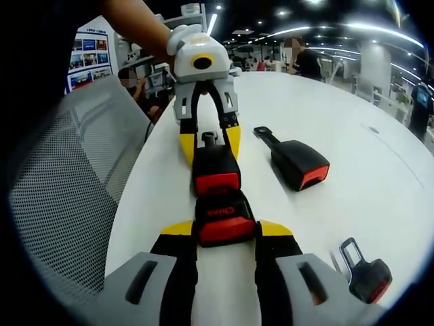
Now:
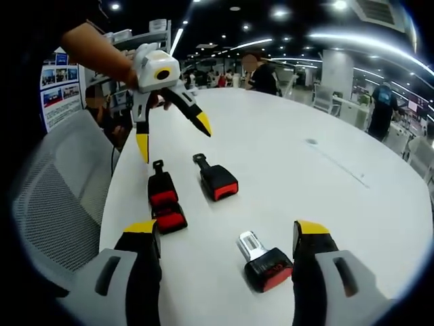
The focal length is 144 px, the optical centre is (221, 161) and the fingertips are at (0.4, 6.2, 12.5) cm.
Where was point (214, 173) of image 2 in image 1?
[294, 151]
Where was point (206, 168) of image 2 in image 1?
[280, 144]
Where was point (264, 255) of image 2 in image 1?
[369, 269]
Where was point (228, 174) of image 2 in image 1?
[315, 154]
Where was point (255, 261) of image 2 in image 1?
[358, 279]
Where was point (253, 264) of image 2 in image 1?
[356, 284]
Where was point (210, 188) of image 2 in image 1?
[294, 171]
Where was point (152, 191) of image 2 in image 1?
[199, 170]
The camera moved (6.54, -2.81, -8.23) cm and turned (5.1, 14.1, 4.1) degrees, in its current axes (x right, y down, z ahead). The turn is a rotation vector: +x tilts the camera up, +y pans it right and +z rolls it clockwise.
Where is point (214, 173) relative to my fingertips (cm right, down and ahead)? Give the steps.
Match in image 1: (294, 151)
Lens distortion: too large to triangulate
Estimated depth ≈ 26.8 cm
Right of the camera = (x − centre x) × depth ÷ focal length = (214 − 221) × 26.8 ÷ 144 = -1.3 cm
Down from the camera = (y − centre y) × depth ÷ focal length = (173 − 161) × 26.8 ÷ 144 = 2.2 cm
Offset = (right, down, depth) − fingertips = (-1.3, 2.2, 26.8) − (0.4, 6.2, 12.5) = (-1.7, -4.0, 14.3) cm
Would the fingertips close on that exact spot? no
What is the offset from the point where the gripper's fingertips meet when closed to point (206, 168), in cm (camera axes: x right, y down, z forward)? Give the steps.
Match in image 1: (280, 144)
Lens distortion: too large to triangulate
Estimated depth ≈ 28.7 cm
Right of the camera ≈ -3.0 cm
Down from the camera ≈ 1.6 cm
Offset = (right, down, depth) − fingertips = (-3.0, 1.6, 28.7) − (0.4, 6.2, 12.5) = (-3.4, -4.6, 16.2) cm
Would the fingertips close on that exact spot? no
